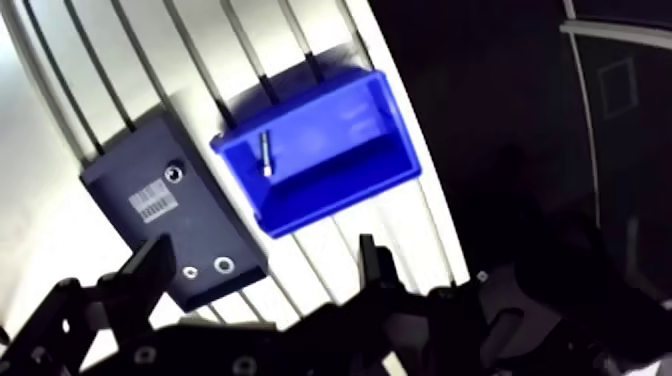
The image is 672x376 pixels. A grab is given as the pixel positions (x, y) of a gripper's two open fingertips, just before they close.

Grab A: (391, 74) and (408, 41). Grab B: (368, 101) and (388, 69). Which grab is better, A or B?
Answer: B

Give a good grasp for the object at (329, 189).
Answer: [[328, 164], [353, 213]]

